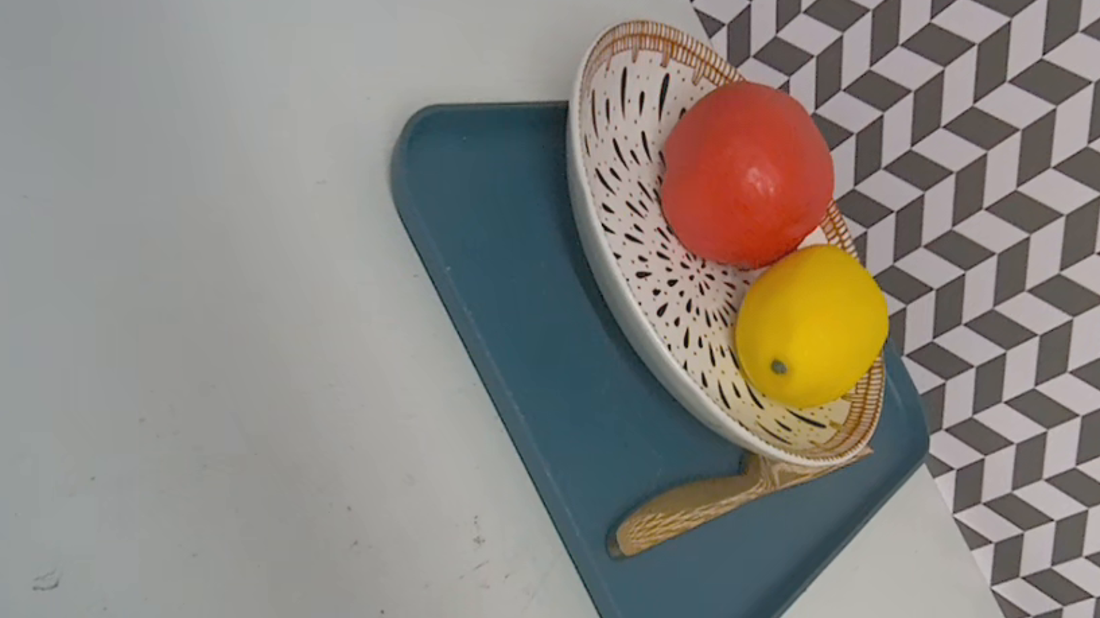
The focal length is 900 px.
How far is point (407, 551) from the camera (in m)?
0.302
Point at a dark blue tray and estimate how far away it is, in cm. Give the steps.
Pixel: (611, 443)
Edge pixels: (390, 171), (823, 564)
Span in the image = sqrt((823 - 390)^2 + (564 - 171)^2) = 585 px
Physical span: about 26.3 cm
Depth = focal length * physical span / span in the image = 900 * 26.3 / 585 = 40.5 cm
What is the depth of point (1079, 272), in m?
0.495
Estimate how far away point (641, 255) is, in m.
0.400
